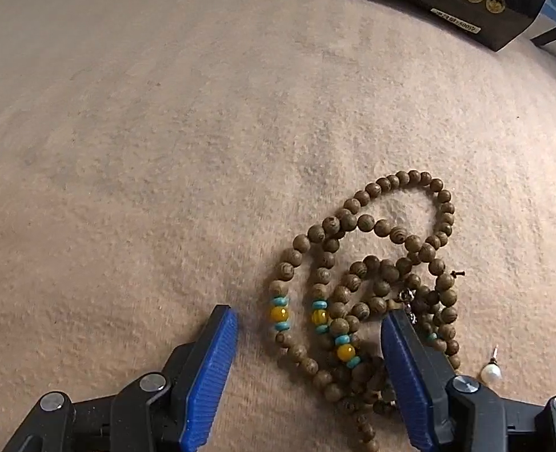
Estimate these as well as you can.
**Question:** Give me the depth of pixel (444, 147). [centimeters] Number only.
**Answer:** 17.0

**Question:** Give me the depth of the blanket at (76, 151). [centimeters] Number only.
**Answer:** 13.6

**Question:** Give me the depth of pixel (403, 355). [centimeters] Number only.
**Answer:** 8.9

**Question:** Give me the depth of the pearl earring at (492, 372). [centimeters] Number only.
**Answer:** 12.0

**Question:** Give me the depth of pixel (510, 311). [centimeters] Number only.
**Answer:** 13.7

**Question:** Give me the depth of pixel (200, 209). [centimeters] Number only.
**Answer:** 13.5

